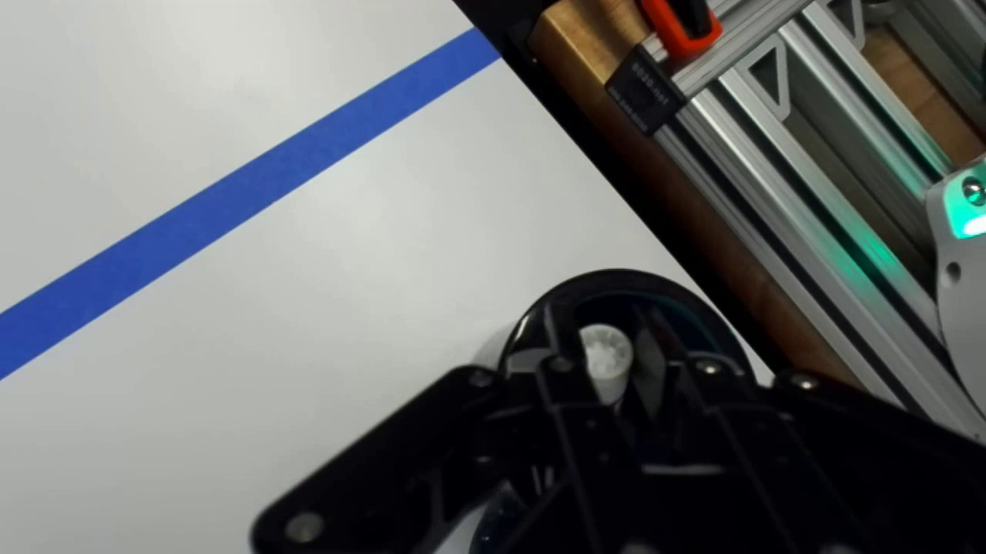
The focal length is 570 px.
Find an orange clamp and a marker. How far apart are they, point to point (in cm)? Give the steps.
Orange clamp: at (682, 35), depth ≈ 27.0 cm
Marker: at (608, 355), depth ≈ 16.6 cm
Offset in the image plane ≈ 15.0 cm
Depth offset = 27.0 - 16.6 = 10.4 cm
Distance = sqrt(offset in the image plane^2 + depth offset^2) = sqrt(15.0^2 + 10.4^2) = 18.3 cm
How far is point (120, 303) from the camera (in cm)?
24.8
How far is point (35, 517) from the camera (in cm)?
22.3
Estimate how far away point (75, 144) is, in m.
0.259
